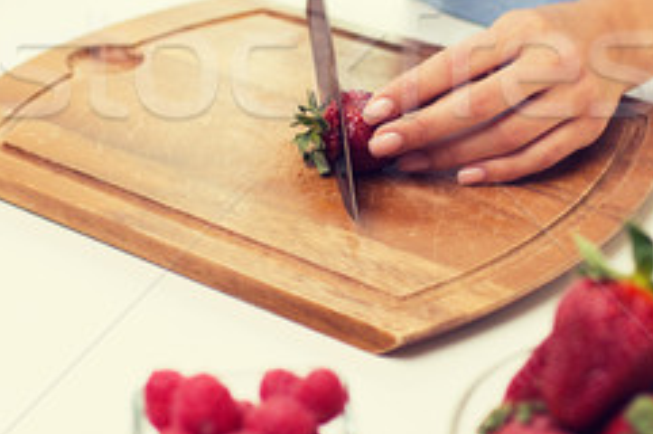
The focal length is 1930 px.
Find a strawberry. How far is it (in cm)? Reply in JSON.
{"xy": [608, 337], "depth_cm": 54.1}
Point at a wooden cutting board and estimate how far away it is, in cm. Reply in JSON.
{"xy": [247, 185], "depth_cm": 79.3}
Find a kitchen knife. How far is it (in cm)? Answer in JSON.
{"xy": [329, 93], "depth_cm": 82.6}
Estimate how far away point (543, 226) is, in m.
0.765
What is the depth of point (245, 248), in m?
0.748
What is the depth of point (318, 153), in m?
0.795
